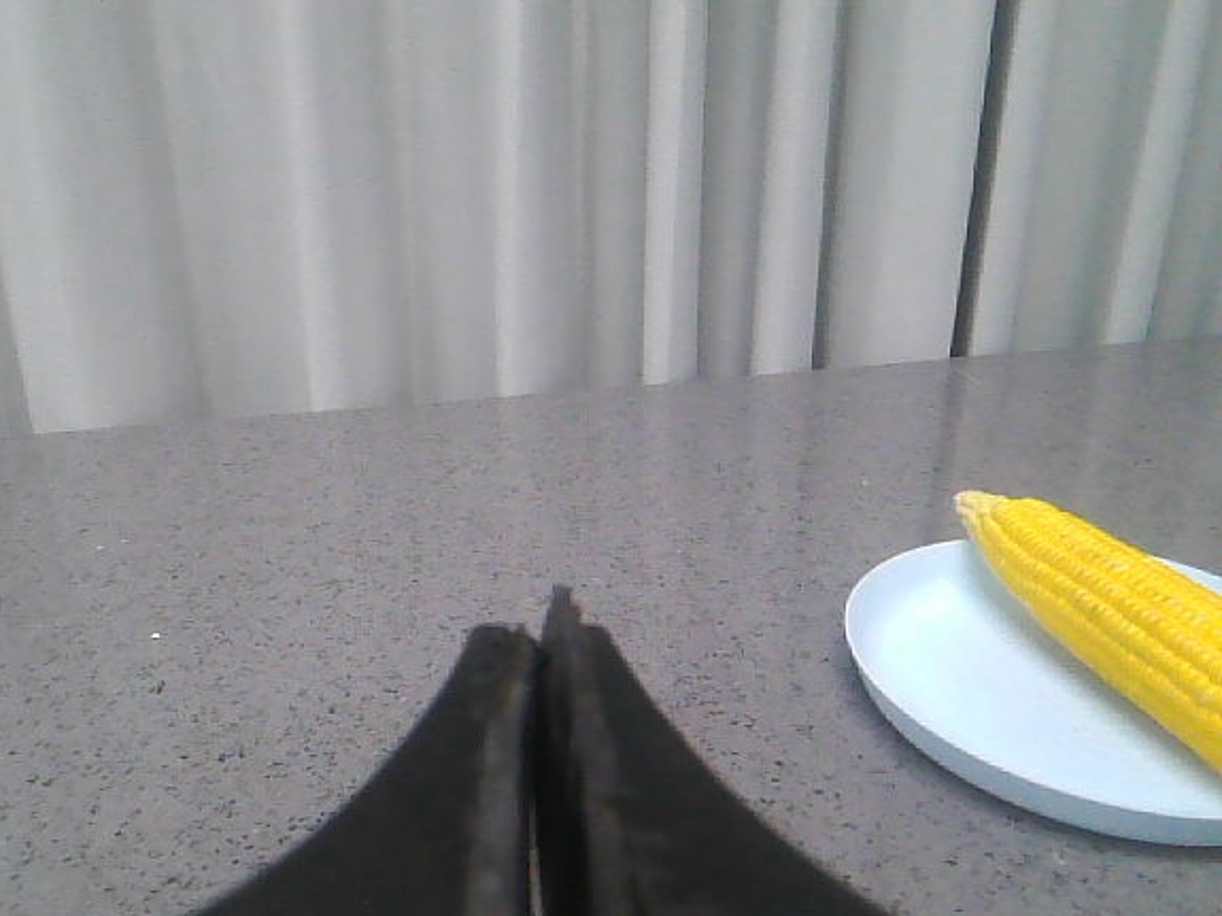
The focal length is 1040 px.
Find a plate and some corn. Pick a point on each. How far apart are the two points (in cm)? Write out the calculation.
Plate: at (959, 668), depth ≈ 42.0 cm
Corn: at (1144, 625), depth ≈ 37.3 cm
Offset across the image ≈ 5.3 cm
Depth offset = 42.0 − 37.3 = 4.7 cm
Total distance = √(offset across the image² + depth offset²) = √(5.3² + 4.7²) = 7.1 cm
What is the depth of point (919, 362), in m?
0.81
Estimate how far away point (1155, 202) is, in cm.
80.2
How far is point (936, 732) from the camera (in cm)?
35.8
